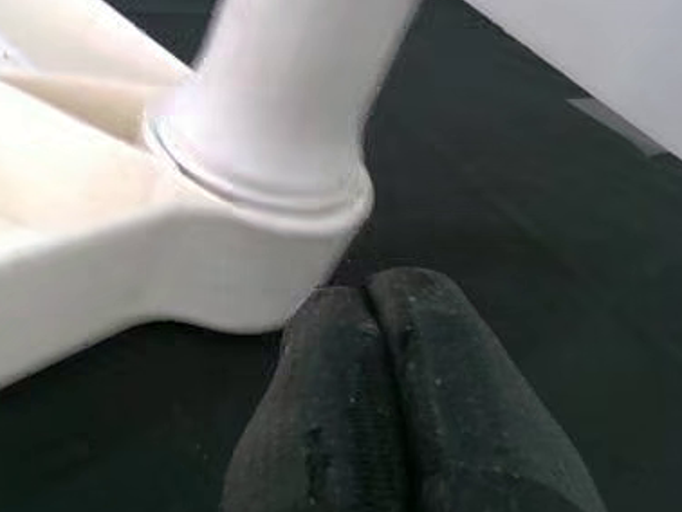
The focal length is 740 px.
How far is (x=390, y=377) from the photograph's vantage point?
0.244 feet

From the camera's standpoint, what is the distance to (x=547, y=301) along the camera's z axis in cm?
31.1

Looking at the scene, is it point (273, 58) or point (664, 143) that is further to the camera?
point (664, 143)

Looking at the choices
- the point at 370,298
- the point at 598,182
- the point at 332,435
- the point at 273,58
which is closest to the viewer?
the point at 332,435

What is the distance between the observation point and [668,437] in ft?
0.914

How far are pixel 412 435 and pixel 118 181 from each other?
0.140 metres

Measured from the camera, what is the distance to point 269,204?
7.48 inches

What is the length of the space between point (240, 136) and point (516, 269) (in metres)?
0.174

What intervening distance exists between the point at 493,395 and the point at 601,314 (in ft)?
0.890

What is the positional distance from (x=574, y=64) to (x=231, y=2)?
1.342 feet

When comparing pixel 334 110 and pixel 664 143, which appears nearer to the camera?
pixel 334 110

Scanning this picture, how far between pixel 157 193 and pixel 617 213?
11.84 inches

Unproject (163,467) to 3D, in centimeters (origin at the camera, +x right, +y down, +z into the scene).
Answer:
(-4.2, 5.1, 17.6)

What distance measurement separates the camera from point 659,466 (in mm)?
265

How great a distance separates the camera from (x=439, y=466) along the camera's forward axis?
0.063 metres

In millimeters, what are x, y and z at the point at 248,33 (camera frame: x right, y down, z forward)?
(-22, -53, 173)

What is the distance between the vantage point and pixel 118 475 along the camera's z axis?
0.560 feet

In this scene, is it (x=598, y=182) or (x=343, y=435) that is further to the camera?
(x=598, y=182)

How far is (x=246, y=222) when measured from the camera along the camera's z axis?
0.618 ft

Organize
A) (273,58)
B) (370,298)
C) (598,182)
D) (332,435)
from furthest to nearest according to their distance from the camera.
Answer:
(598,182) → (273,58) → (370,298) → (332,435)

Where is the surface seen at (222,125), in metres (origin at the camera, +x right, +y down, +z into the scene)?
(-0.030, -0.033, 0.183)

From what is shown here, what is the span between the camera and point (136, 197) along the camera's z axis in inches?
7.29
